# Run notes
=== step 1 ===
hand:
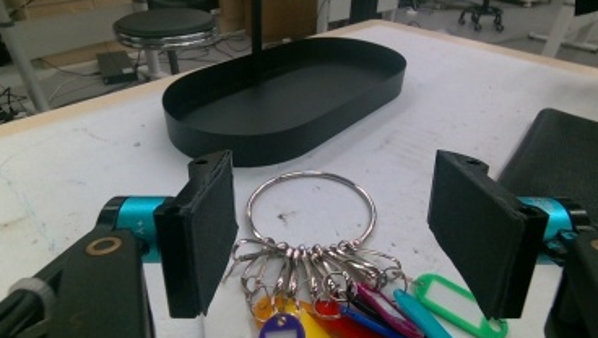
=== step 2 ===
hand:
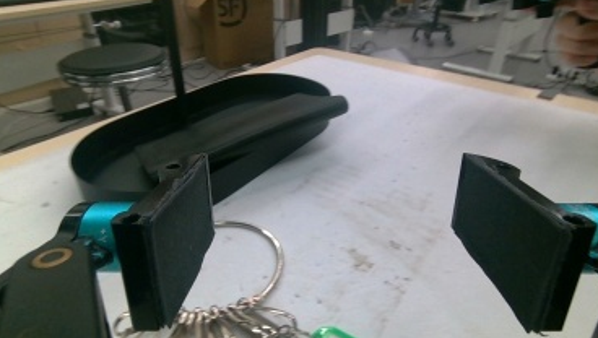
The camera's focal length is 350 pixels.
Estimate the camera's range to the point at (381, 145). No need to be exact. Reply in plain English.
Its depth is about 0.38 m.
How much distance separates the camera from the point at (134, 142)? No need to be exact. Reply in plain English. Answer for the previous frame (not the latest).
Maybe 0.31 m.
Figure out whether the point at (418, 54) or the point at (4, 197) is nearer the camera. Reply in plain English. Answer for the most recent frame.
Closer: the point at (4, 197)
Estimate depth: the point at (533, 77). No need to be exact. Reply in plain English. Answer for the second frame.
That's 2.48 m.
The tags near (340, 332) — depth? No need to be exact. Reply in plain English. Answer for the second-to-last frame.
Looks like 0.17 m.
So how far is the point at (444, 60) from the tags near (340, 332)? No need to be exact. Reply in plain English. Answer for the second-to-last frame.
Approximately 0.45 m.
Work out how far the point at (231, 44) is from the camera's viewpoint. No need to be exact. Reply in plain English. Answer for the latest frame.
About 2.58 m from the camera.
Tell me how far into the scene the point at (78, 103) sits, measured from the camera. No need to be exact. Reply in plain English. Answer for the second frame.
1.94 m from the camera.
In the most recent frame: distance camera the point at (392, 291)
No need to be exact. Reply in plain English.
Roughly 0.22 m.
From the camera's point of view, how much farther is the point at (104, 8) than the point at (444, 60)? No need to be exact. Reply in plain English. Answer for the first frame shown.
Around 1.10 m deeper.
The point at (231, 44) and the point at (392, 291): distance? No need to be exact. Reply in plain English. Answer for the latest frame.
About 2.61 m apart.
